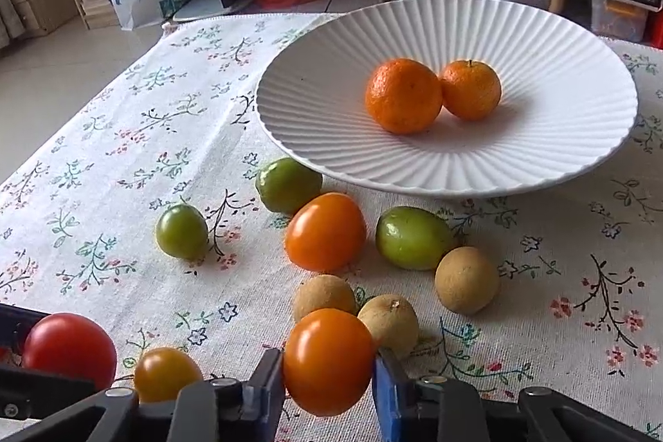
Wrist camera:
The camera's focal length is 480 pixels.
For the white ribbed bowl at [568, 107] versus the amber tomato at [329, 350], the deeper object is the white ribbed bowl.
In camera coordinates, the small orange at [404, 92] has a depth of 9in.
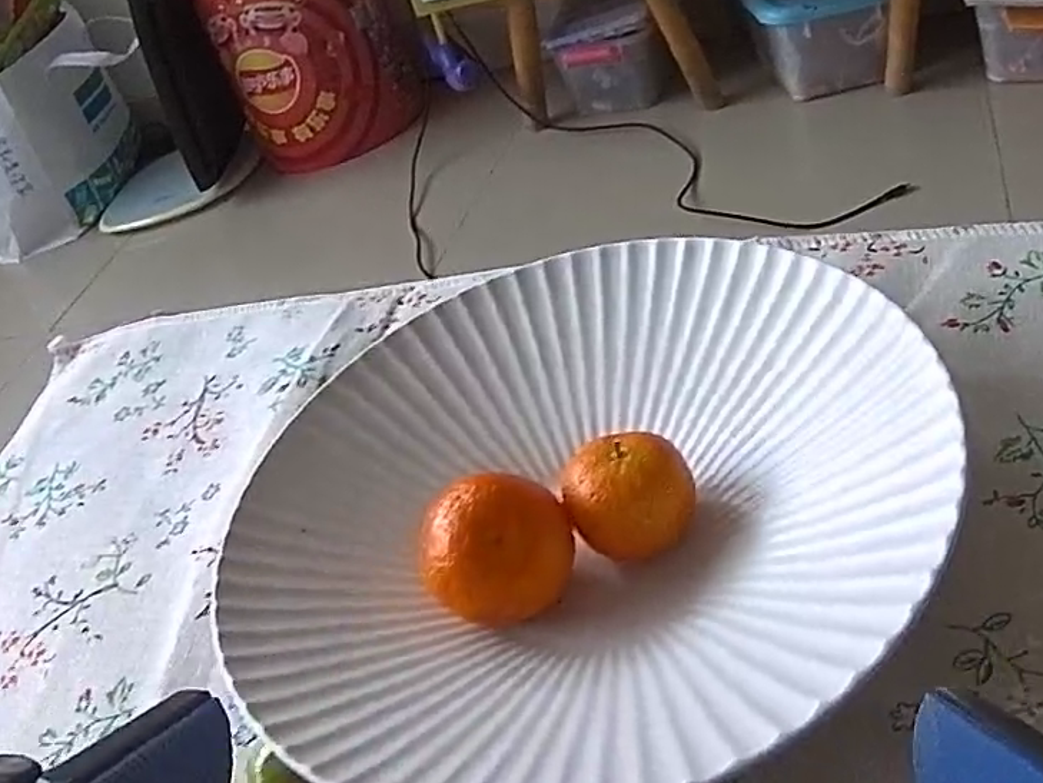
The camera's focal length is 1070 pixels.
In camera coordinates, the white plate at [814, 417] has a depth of 12in.
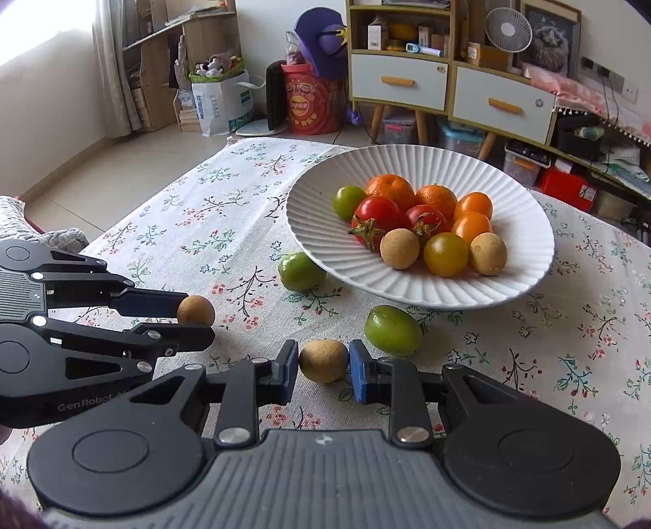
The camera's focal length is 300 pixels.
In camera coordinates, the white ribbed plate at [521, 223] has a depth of 8in.
